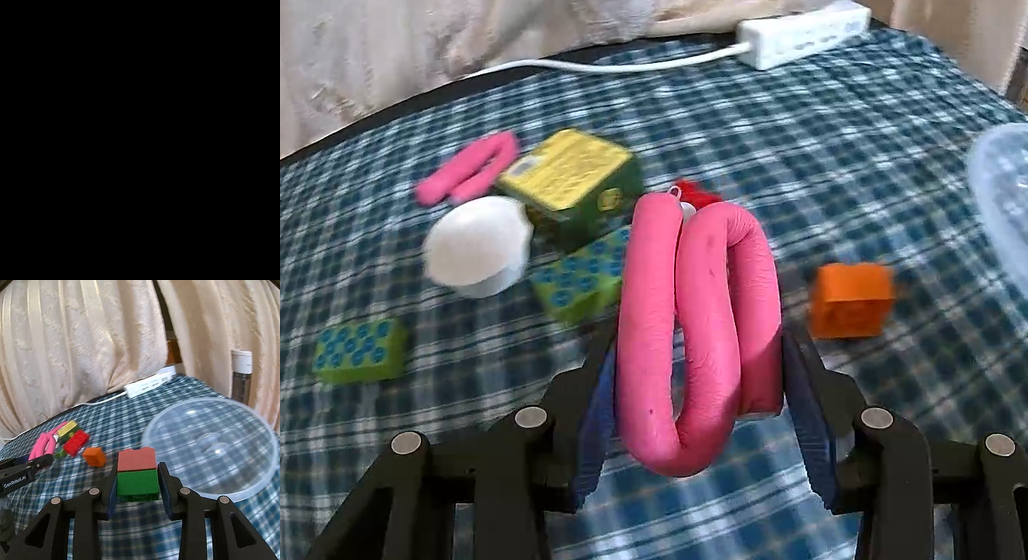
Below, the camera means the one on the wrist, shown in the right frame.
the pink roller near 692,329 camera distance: 4.1 inches
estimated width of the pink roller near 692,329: 1.7 inches
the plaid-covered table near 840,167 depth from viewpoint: 11.1 inches
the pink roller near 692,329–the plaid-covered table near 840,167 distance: 8.4 inches
